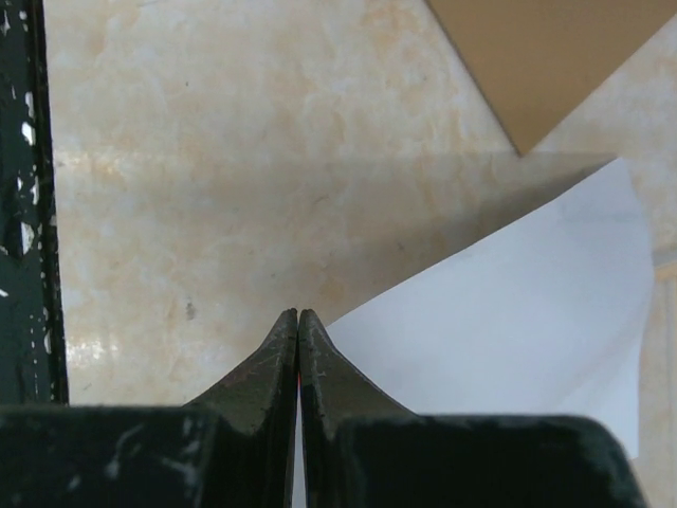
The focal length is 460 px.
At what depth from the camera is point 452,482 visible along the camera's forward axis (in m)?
0.031

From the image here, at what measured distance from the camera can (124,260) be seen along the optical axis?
0.918ft

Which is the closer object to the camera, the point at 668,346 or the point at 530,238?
the point at 530,238

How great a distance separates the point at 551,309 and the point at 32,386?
382 millimetres

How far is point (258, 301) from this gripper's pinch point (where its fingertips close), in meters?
0.171

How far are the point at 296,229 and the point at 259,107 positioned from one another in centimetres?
8.4

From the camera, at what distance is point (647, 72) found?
1.312 feet

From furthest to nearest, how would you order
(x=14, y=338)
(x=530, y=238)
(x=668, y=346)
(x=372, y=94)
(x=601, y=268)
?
(x=668, y=346), (x=601, y=268), (x=530, y=238), (x=372, y=94), (x=14, y=338)

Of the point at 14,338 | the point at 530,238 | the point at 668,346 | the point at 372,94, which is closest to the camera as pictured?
the point at 14,338

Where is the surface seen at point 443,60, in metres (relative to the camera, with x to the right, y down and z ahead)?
(0.075, -0.139, 0.335)

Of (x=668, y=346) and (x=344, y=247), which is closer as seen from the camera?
(x=344, y=247)

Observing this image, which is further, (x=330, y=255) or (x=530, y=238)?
(x=530, y=238)

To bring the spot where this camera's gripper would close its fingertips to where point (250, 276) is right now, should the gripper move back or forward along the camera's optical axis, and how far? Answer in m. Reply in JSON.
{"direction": "forward", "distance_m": 0.161}

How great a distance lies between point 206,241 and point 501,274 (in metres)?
0.226

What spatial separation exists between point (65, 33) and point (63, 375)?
20.6 centimetres

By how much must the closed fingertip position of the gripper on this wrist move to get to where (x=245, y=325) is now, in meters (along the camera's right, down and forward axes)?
(-0.051, 0.028, 0.165)

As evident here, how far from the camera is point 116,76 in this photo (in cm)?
26.4

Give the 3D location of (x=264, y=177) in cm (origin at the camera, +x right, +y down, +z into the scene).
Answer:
(-4.9, -5.1, 30.3)

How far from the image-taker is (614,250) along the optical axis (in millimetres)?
403

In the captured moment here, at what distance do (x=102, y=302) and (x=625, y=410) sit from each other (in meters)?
0.463

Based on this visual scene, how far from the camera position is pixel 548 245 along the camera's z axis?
0.379m

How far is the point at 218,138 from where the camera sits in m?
0.289

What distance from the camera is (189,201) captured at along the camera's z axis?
28.9 cm

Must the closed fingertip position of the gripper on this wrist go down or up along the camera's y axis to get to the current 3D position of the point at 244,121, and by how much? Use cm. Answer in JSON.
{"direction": "up", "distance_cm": 10.7}

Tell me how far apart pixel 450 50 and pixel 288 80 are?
0.406ft

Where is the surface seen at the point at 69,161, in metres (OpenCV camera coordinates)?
(-0.160, -0.055, 0.261)

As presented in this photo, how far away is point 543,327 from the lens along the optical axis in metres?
0.380
